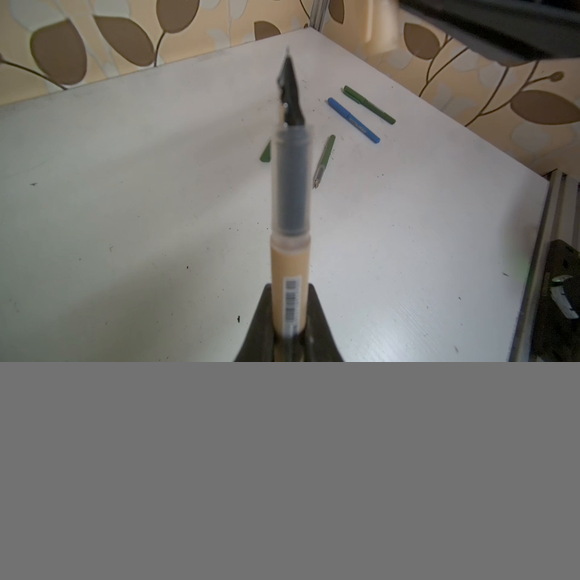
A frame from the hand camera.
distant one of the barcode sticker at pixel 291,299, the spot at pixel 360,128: the spot at pixel 360,128
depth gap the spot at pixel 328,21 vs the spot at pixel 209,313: 45 cm
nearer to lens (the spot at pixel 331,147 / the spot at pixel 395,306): the spot at pixel 395,306
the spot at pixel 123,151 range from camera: 31 cm
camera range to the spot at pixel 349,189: 33 cm
